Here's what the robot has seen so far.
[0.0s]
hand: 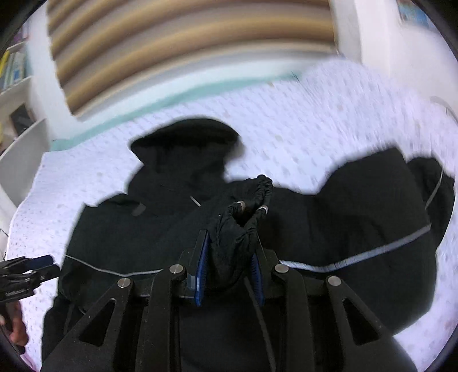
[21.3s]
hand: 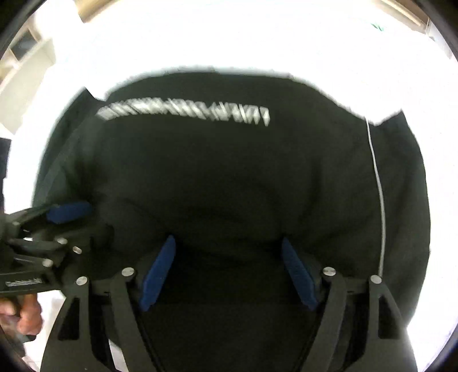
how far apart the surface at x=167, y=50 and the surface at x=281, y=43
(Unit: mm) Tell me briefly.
About 299 millimeters apart.
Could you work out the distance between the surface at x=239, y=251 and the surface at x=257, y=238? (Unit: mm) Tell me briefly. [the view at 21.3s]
approx 15 millimeters
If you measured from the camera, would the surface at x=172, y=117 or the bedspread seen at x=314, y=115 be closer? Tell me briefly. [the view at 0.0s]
The bedspread seen at x=314, y=115 is in front.
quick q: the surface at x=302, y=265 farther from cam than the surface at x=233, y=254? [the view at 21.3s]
no
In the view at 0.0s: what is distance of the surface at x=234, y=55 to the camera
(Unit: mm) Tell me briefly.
Close to 595 millimeters.
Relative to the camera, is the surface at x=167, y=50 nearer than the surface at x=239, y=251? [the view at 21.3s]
no
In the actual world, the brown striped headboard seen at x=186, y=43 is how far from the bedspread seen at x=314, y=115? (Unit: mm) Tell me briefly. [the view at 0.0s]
Roughly 593 millimeters in a straight line.
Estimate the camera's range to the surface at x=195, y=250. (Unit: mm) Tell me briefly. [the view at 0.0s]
Close to 98 millimeters.
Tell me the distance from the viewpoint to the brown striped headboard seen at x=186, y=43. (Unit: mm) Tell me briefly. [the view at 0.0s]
The depth is 534 millimeters.
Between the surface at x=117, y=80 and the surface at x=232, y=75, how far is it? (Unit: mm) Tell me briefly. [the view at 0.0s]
Straight line: 541 millimeters.
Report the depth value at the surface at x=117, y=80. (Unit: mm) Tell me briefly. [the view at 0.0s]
It's roughly 588 millimeters from the lens.
